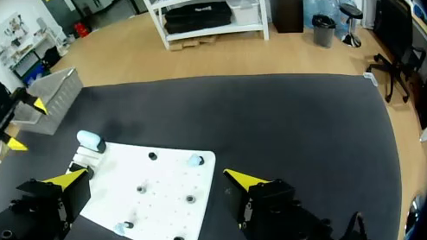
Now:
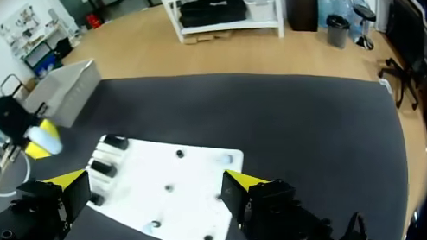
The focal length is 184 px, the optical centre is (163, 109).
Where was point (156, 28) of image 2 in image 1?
[143, 35]
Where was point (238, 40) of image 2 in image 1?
[223, 44]
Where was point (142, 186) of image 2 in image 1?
[116, 188]
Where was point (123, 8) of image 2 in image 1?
[110, 16]
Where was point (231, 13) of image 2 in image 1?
[216, 18]
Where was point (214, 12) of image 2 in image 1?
[199, 18]
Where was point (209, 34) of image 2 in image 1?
[194, 40]
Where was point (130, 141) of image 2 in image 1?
[107, 144]
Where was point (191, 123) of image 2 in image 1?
[164, 125]
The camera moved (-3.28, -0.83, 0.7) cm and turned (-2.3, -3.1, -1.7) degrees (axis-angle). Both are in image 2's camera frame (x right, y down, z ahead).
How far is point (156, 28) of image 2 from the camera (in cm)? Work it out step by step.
Same point in image 1: (143, 35)
Lens distortion: too large to triangulate
Depth by eye ≈ 261.8 cm
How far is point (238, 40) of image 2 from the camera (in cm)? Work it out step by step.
Same point in image 1: (223, 44)
Lens distortion: too large to triangulate
Depth by eye ≈ 169.0 cm
